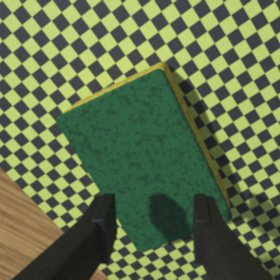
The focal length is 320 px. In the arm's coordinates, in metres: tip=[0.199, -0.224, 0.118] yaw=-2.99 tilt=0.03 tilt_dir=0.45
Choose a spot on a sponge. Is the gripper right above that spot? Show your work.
Sponge: pixel (145, 155)
Spot straight below the gripper: (161, 176)
Error right in the image ≈ -0.009 m
Error up in the image ≈ 0.014 m
Image right, in the arm's axes = (cos(yaw), sin(yaw)) = (cos(-2.99), sin(-2.99)) = (-0.989, -0.151)
Image up, in the arm's axes = (-sin(yaw), cos(yaw)) = (0.151, -0.989)
Move = error right × image right + error up × image up = -0.009 × (-0.989, -0.151) + 0.014 × (0.151, -0.989) = (0.011, -0.012) m
Target = tip + move = (0.199, -0.224) + (0.011, -0.012) = (0.210, -0.236) m
Length of the move = √(0.011² + (-0.012)²) = 0.016 m
Lined up (within 0.02 m)? 0.016 < 0.02, so yes
